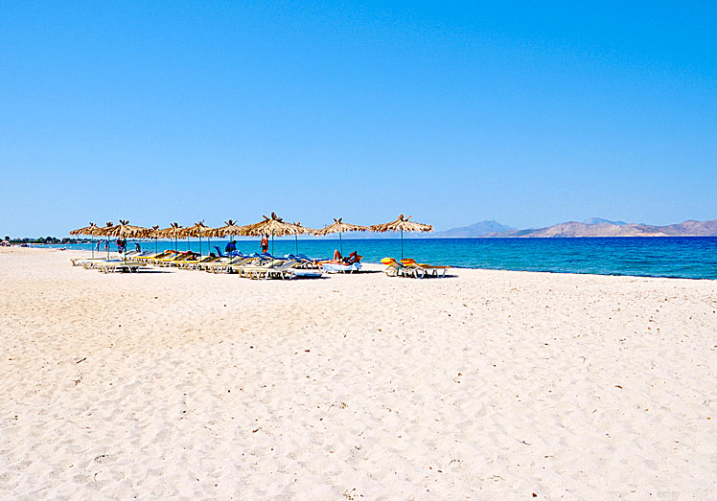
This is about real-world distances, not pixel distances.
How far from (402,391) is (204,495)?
8.85 feet

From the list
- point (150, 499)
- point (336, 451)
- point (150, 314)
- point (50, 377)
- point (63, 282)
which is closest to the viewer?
point (150, 499)

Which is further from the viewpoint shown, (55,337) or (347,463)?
(55,337)

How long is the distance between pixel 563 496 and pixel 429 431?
1359mm

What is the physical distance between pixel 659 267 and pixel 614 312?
25178 mm

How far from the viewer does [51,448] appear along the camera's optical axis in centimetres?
428

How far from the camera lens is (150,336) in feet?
27.4

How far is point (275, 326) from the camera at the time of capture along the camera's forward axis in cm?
913

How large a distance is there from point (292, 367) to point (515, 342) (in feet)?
11.5

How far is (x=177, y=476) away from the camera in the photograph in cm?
384

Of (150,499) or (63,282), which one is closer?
(150,499)

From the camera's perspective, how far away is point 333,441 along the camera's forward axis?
4.47 meters

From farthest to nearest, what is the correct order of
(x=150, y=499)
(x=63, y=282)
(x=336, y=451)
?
(x=63, y=282) > (x=336, y=451) > (x=150, y=499)

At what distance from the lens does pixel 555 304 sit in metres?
11.6

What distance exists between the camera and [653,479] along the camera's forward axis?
12.4 feet

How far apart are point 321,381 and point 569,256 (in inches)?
1823

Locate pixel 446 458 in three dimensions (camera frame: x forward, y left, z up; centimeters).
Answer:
(415, -73, -173)

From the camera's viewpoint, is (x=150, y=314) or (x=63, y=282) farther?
(x=63, y=282)

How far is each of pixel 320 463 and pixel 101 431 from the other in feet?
7.22

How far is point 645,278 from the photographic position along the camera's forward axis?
71.0ft

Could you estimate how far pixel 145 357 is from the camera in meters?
7.09

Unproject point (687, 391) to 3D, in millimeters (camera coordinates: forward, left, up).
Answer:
(5606, -3683, -1579)

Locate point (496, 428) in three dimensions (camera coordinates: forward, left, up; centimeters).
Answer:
(471, -130, -168)
